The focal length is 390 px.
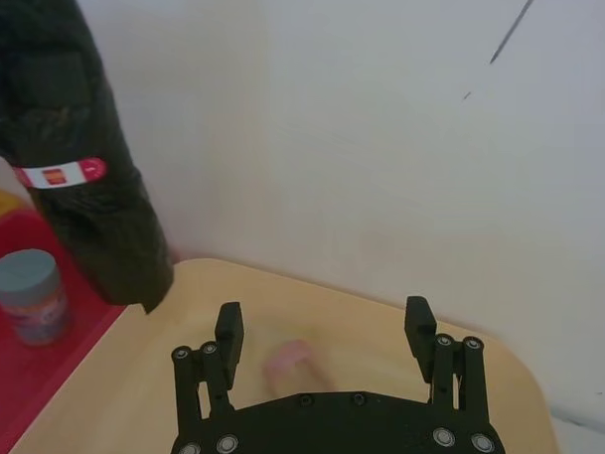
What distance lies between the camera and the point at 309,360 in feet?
1.27

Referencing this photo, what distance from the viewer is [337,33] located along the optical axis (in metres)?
0.24

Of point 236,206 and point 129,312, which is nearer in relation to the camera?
point 129,312

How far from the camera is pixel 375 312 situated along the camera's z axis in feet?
1.18

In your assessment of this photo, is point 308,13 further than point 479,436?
Yes

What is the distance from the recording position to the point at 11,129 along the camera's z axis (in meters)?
0.14

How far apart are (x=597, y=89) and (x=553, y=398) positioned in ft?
1.02

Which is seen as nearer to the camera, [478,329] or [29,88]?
[29,88]

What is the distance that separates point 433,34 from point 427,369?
188mm

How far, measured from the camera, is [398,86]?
25.3cm

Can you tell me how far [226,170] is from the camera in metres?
0.34

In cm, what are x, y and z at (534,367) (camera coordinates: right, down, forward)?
(22.2, 13.4, 36.7)

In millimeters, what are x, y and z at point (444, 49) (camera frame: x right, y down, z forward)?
(85, -106, 230)

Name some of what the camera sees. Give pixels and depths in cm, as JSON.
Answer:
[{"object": "garbage bag", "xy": [79, 165], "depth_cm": 15.8}]

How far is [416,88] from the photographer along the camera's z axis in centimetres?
25.0

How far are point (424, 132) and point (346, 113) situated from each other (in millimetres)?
56

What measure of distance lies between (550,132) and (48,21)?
0.27 m

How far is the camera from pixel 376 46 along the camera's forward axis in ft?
0.79
